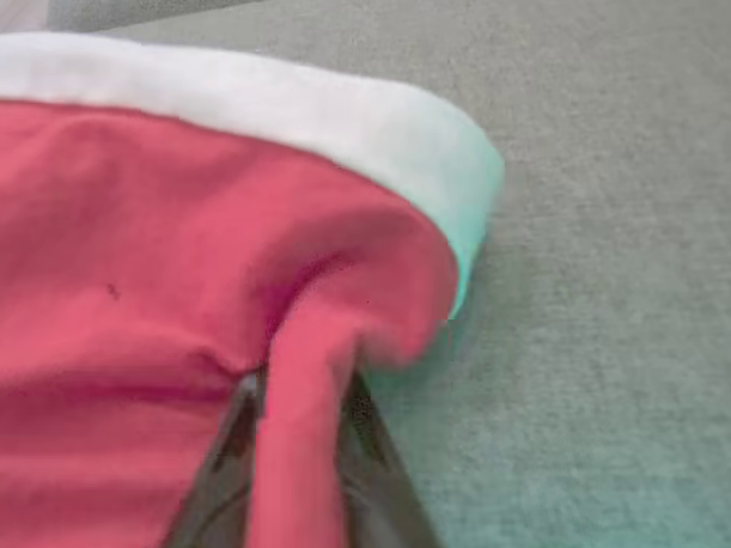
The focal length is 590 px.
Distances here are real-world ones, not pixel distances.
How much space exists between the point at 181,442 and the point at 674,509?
0.073 meters

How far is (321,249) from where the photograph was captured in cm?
9.4

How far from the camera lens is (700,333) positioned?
0.354ft

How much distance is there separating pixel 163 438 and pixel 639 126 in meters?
0.129

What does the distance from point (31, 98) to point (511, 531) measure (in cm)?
11.4

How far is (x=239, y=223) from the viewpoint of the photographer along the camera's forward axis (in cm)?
9.6

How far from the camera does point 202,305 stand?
0.305ft

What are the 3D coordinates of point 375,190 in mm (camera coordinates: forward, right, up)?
(96, 1, 13)

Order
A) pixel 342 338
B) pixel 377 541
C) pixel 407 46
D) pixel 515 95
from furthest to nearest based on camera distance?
pixel 407 46
pixel 515 95
pixel 342 338
pixel 377 541

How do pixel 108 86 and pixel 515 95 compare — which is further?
pixel 515 95

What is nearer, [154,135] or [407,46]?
[154,135]

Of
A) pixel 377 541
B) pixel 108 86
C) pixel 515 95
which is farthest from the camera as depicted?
pixel 515 95

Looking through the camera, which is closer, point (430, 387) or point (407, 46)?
point (430, 387)

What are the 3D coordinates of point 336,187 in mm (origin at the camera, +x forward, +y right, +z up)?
(96, -5, 14)

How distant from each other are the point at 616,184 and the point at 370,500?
0.095 m

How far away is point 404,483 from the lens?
0.075 meters

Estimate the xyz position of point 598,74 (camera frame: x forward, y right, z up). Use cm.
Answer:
(16.9, 6.1, 5.2)

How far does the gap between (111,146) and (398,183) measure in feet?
0.168

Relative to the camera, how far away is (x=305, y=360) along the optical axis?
8.5 centimetres

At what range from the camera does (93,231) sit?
9.9cm

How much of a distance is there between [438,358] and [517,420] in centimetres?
1.7

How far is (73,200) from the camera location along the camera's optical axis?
101mm

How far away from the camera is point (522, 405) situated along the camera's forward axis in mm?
100
